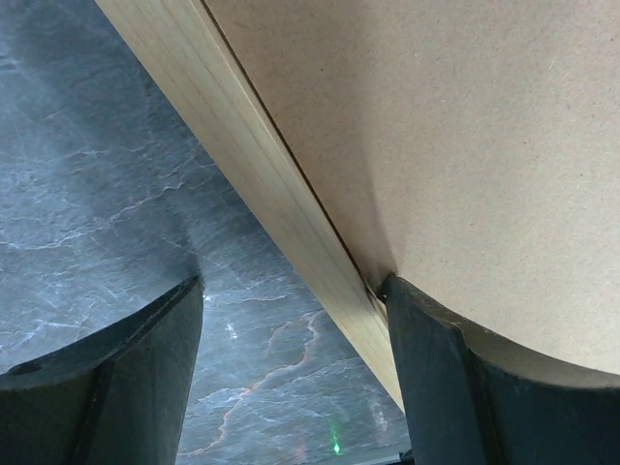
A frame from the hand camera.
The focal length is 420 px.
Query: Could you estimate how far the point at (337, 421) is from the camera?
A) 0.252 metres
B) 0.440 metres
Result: A) 0.252 metres
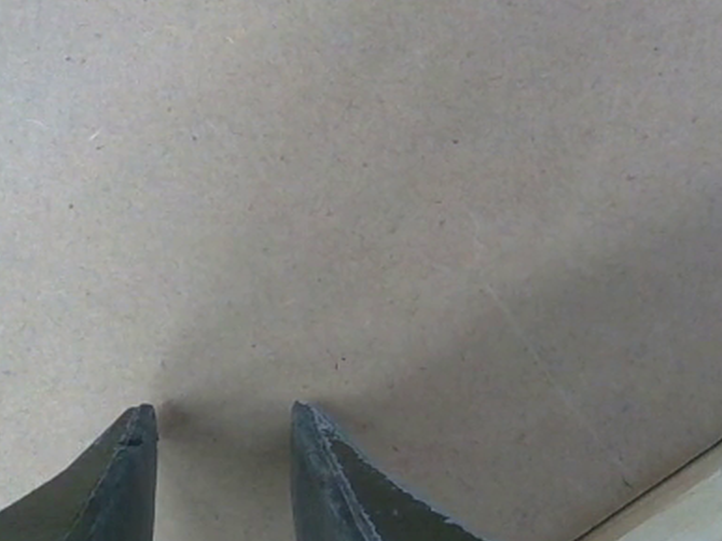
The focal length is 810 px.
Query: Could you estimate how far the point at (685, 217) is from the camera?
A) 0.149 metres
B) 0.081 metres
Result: A) 0.149 metres
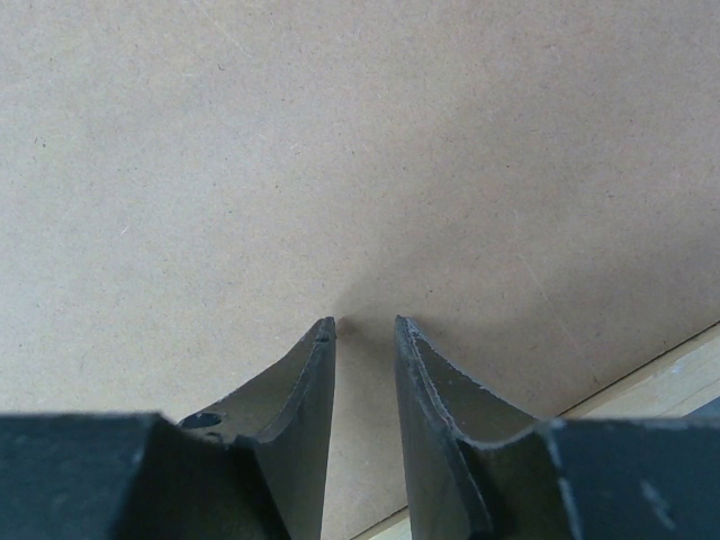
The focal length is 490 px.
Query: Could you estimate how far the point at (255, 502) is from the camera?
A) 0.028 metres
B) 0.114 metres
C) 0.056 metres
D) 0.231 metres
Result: C) 0.056 metres
